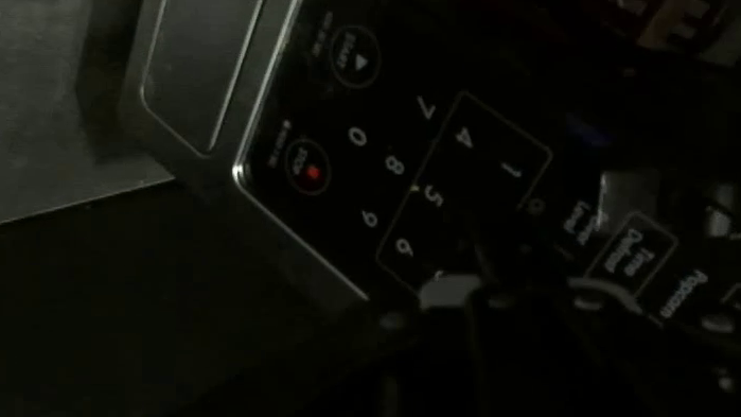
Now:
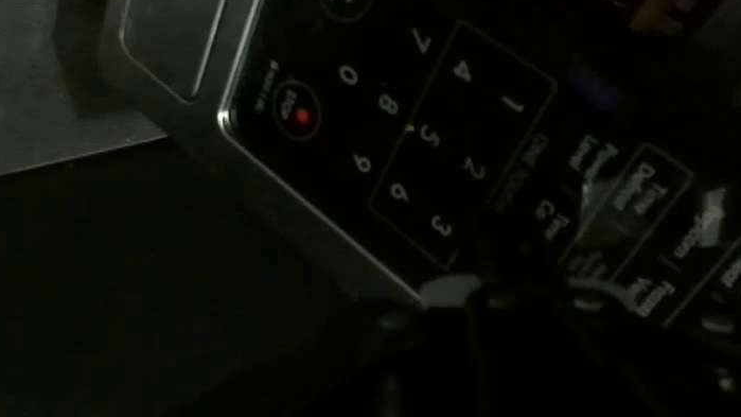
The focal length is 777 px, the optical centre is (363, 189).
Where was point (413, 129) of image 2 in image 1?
[418, 190]
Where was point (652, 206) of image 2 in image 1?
[640, 269]
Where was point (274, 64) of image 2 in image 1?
[287, 123]
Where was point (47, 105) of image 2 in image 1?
[67, 152]
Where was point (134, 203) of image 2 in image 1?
[147, 244]
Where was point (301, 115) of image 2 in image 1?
[312, 171]
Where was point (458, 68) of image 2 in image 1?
[460, 135]
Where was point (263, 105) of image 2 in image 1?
[276, 161]
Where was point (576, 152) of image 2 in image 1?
[570, 215]
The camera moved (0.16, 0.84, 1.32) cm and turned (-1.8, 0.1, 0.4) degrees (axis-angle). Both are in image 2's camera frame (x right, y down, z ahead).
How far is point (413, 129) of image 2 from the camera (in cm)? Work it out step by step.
In image 1: (418, 190)
Lens distortion: small
Corrected for the turn = (418, 190) rotated by (1.8, -0.1, -0.4) degrees = (417, 165)
Disparity in y = 165 - 129 = 36 px
Pixels from centre = 165 - 189 = -24 px
Depth = (focal length * move down - pixels from centre * move ahead) / disparity = (777 * 0.84 - (-24) * 1.32) / 36 = (652.68 - (-31.68)) / 36 = 684.36 / 36 = 19.0 cm
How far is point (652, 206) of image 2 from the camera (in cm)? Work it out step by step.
In image 1: (640, 269)
Lens distortion: small
Corrected for the turn = (640, 269) rotated by (1.8, -0.1, -0.4) degrees = (638, 242)
Disparity in y = 242 - 206 = 36 px
Pixels from centre = 242 - 189 = 53 px
Depth = (focal length * move down - pixels from centre * move ahead) / disparity = (777 * 0.84 - 53 * 1.32) / 36 = (652.68 - 69.96) / 36 = 582.72 / 36 = 16.2 cm
